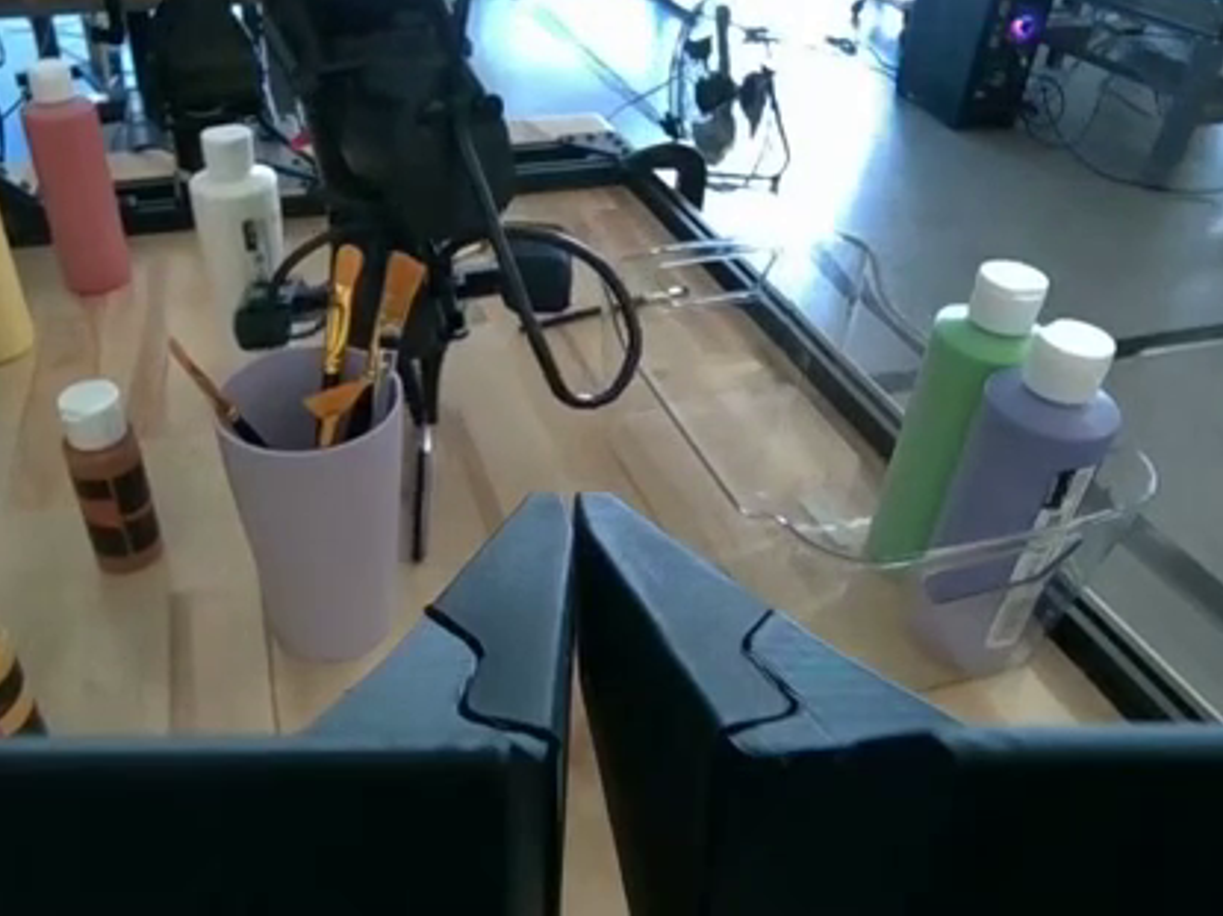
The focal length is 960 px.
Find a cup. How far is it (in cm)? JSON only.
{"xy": [316, 493], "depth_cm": 37.8}
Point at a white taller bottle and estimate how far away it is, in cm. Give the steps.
Pixel: (231, 189)
Opposite edges: (195, 222), (282, 208)
Span in pixels = sqrt((282 - 195)**2 + (222 - 208)**2) = 88 px
Actual span ~ 4.9 cm
Distance = focal length * actual span / span in pixels = 960 * 4.9 / 88 = 53.5 cm
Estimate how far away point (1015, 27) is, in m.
3.042
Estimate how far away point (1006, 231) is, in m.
2.646
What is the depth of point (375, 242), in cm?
41.9
